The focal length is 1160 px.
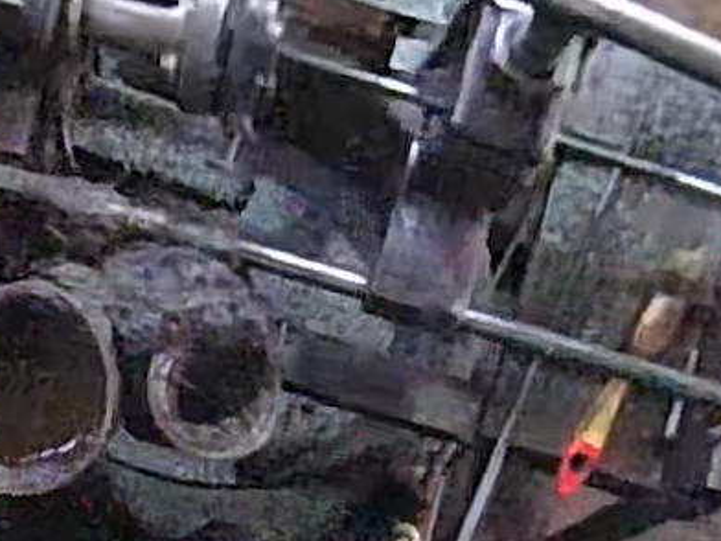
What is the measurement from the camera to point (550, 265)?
78.8cm

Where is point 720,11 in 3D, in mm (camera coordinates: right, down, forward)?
(440, -316, 1598)

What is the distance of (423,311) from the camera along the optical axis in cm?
69.1

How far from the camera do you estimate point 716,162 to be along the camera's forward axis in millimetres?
811

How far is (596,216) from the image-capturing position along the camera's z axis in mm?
789

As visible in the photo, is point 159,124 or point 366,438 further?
point 366,438

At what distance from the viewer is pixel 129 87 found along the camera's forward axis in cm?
66.0

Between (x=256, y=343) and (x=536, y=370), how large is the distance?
175 millimetres

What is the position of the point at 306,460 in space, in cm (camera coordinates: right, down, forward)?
(-3.4, 12.1, 73.9)

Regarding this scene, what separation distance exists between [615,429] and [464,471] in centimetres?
9.4

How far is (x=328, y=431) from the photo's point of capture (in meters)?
0.74

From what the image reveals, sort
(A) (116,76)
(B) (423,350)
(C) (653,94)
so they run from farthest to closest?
(C) (653,94)
(B) (423,350)
(A) (116,76)

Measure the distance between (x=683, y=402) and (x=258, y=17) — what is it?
1.101 feet

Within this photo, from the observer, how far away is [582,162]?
2.597 ft

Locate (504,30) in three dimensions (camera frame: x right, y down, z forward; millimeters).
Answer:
(66, -112, 585)

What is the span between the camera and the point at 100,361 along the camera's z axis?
0.68 m

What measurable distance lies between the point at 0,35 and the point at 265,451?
29.6cm

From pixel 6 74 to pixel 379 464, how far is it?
0.33 metres

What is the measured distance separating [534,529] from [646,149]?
0.25m

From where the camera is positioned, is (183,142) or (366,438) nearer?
(183,142)

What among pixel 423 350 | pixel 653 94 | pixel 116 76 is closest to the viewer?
pixel 116 76

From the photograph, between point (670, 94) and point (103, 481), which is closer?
point (103, 481)

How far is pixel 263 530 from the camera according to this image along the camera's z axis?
735 mm
